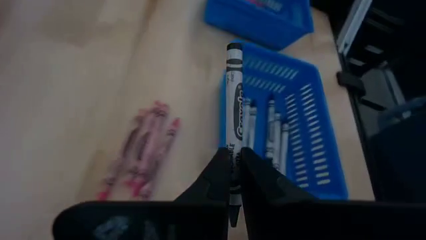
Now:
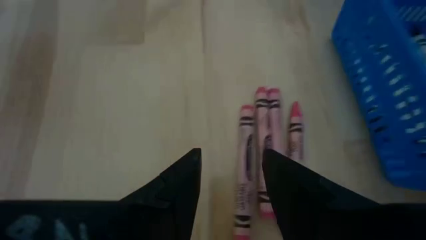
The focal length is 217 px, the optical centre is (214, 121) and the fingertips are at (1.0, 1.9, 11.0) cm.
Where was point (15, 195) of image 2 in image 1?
out of view
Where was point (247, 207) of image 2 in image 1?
[115, 173]
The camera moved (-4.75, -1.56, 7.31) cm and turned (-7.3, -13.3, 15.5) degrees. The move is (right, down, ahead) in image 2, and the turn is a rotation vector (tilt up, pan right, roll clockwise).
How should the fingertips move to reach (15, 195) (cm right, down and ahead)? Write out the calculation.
In image 1: out of view, so can't triangulate
Depth: about 12.7 cm
Right of the camera: about -11.8 cm
Down from the camera: about 4.3 cm
From the fingertips = (right, down, depth) - fingertips = (-11.8, 4.3, 12.7) - (1.0, 1.9, 11.0) = (-12.8, 2.4, 1.7) cm
Would the fingertips close on that exact spot? no
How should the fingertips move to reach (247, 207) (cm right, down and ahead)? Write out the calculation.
In image 1: (115, 173)
Lens distortion: small
With the camera's turn undone = (115, 173) rotated by (7.3, 13.3, -15.5) degrees = (184, 158)
Shift in x = 184 - 247 = -63 px
Pixels from centre = 184 - 214 = -30 px
Depth = (focal length * move right - pixels from centre * move ahead) / shift = (217 * (-4.75) - (-30) * 7.31) / (-63) = (-1030.75 - (-219.3)) / (-63) = -811.45 / (-63) = 12.9 cm
Right of the camera = (x - centre x) * depth / focal length = (247 - 214) * 12.9 / 217 = 2.0 cm
Down from the camera = (y - centre y) * depth / focal length = (207 - 121) * 12.9 / 217 = 5.1 cm
From the fingertips = (right, down, depth) - fingertips = (2.0, 5.1, 12.9) - (1.0, 1.9, 11.0) = (1.0, 3.2, 1.9) cm
Would the fingertips close on that exact spot? no
